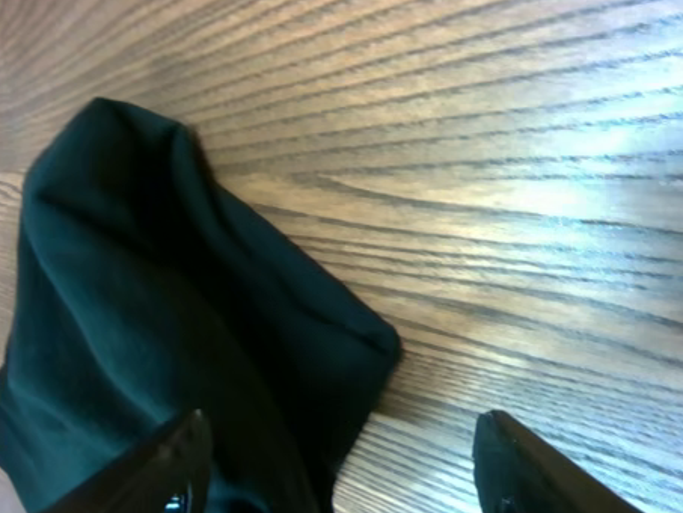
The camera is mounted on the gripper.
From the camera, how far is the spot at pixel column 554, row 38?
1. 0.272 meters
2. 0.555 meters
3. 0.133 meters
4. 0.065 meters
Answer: 3.
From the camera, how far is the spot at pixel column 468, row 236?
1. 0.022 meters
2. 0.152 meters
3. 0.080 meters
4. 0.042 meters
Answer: 2.
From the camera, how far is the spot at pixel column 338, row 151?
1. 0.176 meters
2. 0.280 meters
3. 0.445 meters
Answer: 1.
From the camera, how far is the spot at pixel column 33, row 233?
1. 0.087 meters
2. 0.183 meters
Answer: 2.
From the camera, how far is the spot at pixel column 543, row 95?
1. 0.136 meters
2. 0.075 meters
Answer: 1.
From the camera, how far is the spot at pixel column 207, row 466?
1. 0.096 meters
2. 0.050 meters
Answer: 1.
